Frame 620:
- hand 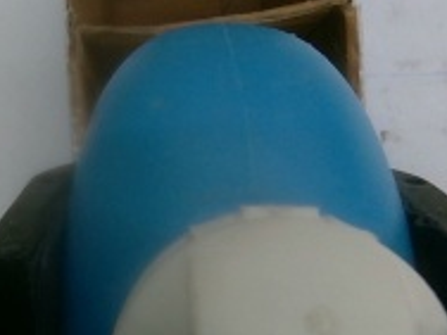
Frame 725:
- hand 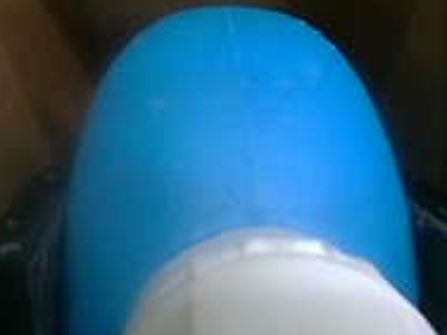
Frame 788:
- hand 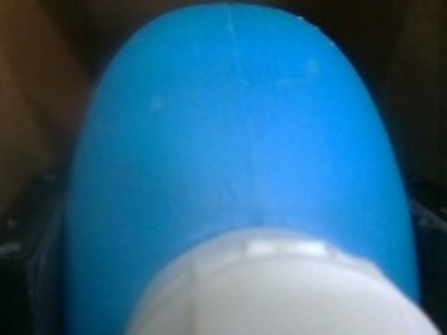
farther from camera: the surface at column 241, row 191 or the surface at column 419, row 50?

the surface at column 419, row 50

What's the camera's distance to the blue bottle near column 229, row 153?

73 mm

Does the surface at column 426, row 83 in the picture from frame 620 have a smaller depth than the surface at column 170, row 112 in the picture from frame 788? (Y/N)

N

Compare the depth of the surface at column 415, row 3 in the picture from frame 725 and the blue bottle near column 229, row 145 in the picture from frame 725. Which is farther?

the surface at column 415, row 3 in the picture from frame 725

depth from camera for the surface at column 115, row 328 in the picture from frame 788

71 mm

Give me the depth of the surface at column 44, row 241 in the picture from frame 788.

73 mm

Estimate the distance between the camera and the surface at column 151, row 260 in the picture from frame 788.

69 mm

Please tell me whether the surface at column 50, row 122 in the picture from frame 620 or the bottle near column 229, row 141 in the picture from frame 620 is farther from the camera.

the surface at column 50, row 122 in the picture from frame 620

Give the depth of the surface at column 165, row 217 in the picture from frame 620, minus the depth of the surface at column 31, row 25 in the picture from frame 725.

-61 mm

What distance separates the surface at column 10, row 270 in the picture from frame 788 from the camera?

66 mm

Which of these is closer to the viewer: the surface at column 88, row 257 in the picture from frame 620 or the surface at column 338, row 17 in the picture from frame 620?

the surface at column 88, row 257 in the picture from frame 620

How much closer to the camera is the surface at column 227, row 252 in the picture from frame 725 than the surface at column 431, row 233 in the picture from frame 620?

25 mm

